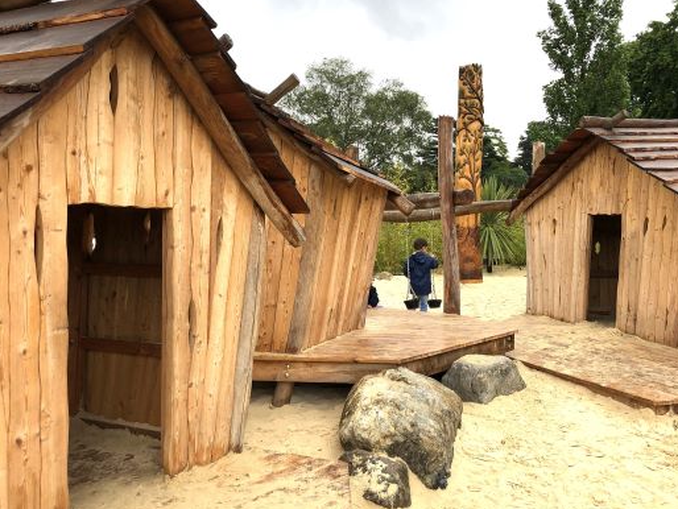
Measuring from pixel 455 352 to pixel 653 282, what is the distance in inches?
135

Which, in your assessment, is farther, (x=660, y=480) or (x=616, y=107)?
(x=616, y=107)

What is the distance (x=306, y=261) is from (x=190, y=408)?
2374 mm

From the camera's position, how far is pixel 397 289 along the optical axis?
1493 cm

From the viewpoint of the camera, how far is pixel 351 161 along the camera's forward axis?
725cm

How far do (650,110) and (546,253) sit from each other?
1853 centimetres

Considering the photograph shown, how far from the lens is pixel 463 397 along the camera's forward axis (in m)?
6.02

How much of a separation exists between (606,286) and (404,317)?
17.1 ft

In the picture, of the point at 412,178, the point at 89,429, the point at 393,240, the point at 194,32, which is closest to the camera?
the point at 194,32

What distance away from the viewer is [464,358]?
21.0ft

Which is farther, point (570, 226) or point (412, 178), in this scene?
point (412, 178)

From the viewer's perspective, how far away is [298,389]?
21.3 feet

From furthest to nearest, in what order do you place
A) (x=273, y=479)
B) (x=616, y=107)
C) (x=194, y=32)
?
1. (x=616, y=107)
2. (x=273, y=479)
3. (x=194, y=32)

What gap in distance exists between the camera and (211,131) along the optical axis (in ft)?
12.8

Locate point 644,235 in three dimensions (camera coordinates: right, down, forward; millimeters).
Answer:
(4360, -274, 8068)

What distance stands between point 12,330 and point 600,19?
25239 millimetres

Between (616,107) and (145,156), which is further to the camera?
(616,107)

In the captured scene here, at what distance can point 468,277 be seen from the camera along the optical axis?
15720mm

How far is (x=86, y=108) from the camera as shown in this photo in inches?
123

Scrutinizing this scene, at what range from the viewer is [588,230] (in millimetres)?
9131

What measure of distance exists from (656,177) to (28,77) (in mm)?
7257

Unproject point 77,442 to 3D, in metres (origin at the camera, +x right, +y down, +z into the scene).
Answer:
(-2.22, 1.59, 4.85)

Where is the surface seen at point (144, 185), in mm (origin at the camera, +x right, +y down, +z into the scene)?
(-1198, -427, 3499)
